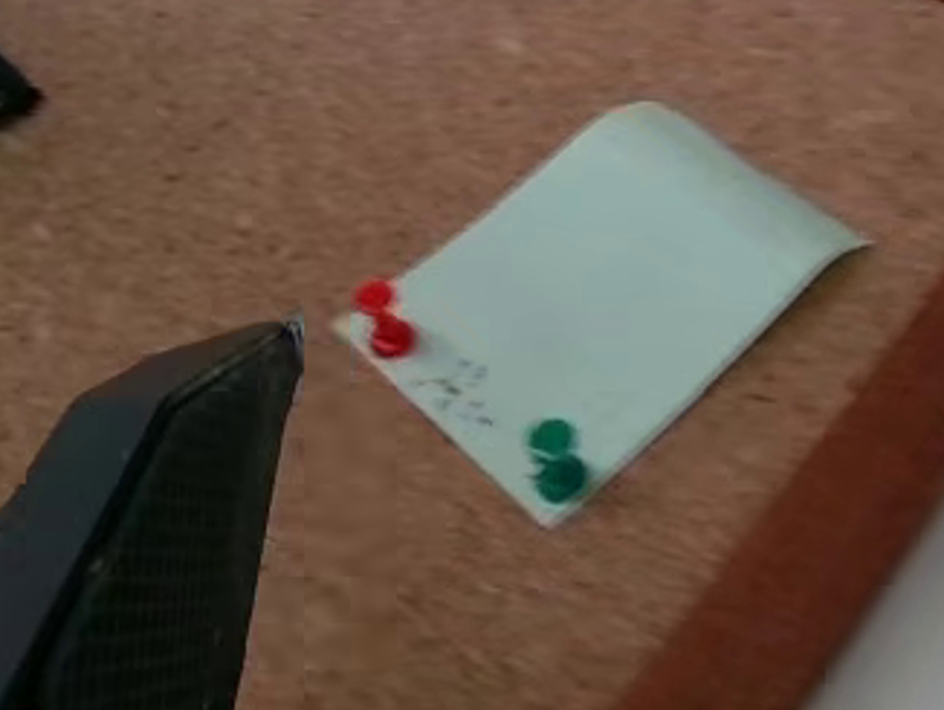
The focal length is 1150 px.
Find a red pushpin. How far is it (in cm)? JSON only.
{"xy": [383, 317], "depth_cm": 17.6}
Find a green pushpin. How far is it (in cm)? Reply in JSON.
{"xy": [557, 465], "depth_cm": 15.9}
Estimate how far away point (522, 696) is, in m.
0.141
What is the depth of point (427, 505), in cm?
15.9
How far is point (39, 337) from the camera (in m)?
0.182
